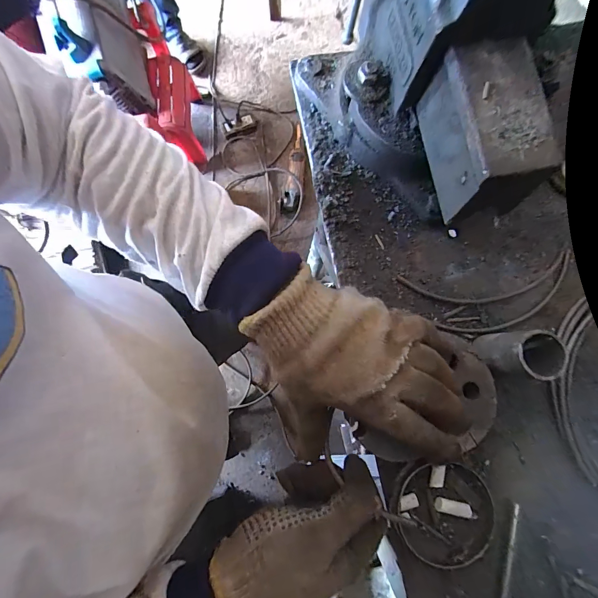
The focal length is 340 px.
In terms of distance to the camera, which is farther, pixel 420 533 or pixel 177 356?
pixel 420 533

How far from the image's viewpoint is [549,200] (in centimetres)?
38.7

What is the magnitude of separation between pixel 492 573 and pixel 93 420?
1.199ft

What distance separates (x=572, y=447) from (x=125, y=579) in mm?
394

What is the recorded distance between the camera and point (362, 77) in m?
0.325

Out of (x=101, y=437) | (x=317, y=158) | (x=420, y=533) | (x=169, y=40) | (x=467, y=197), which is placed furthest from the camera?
(x=169, y=40)

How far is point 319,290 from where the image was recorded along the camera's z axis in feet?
0.840

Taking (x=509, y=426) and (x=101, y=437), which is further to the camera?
(x=509, y=426)

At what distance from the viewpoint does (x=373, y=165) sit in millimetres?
373

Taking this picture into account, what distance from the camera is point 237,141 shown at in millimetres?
1371

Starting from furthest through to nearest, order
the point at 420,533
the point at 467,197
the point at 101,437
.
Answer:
the point at 420,533
the point at 467,197
the point at 101,437

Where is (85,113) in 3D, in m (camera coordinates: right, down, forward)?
(-0.133, -0.116, 0.216)

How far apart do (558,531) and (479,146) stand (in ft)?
1.117

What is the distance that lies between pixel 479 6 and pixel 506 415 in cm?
34.7

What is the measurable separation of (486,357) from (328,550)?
0.688 feet

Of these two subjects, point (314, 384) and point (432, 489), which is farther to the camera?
point (432, 489)

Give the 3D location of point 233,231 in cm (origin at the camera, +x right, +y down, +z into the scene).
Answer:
(-4.5, -4.7, 23.8)

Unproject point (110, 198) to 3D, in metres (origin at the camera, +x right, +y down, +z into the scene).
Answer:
(-0.124, -0.066, 0.228)

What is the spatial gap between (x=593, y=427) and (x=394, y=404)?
9.99 inches

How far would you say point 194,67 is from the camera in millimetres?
1380

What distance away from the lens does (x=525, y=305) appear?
14.35 inches

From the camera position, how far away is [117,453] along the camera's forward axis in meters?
0.217

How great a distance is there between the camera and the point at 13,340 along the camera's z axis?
0.575 ft
